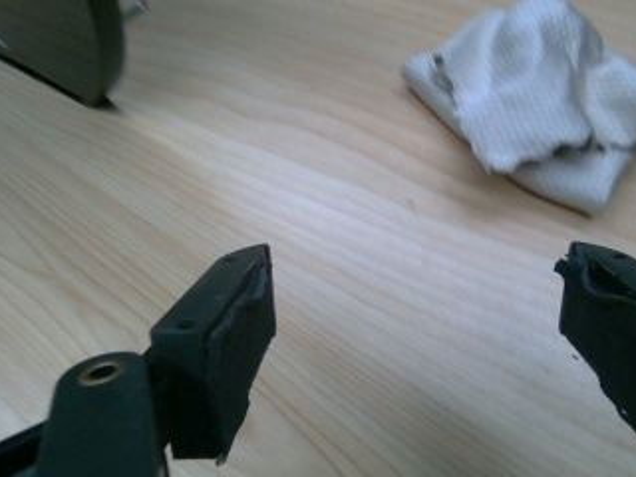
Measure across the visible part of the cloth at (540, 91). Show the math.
Real size ≈ 8.6 cm
Endpoints: (464, 29), (627, 162)
Apparent size = √((627 − 464)² + (162 − 29)²) = 210 px
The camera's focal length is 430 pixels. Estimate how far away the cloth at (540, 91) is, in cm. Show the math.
Distance = focal length × real size ÷ apparent size = 430 × 8.6 ÷ 210 = 17.6 cm
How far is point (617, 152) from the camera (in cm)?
17.0
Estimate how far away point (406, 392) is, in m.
0.136
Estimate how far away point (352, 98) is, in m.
0.214
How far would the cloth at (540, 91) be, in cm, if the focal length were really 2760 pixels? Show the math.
Distance = focal length × real size ÷ apparent size = 2760 × 8.6 ÷ 210 = 113.0 cm
